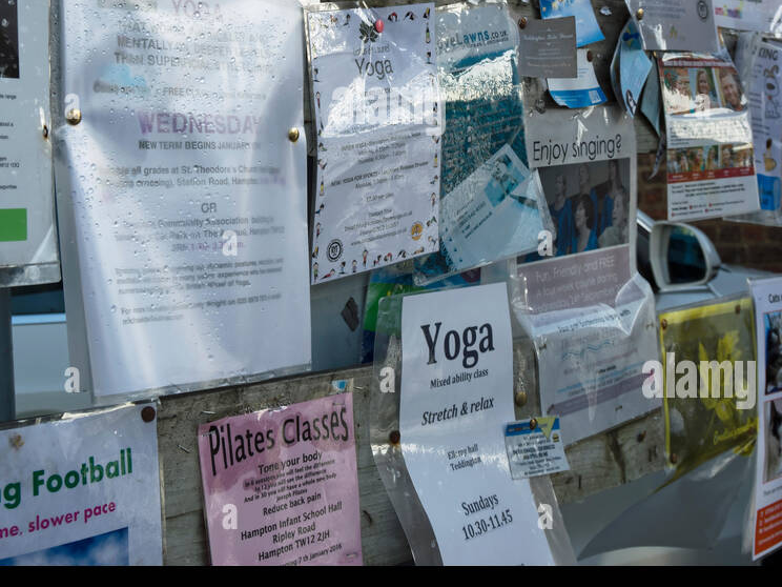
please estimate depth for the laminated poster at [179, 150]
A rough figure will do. about 1.2 m
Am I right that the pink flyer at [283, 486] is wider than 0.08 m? yes
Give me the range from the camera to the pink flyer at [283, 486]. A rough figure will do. about 1.3 m
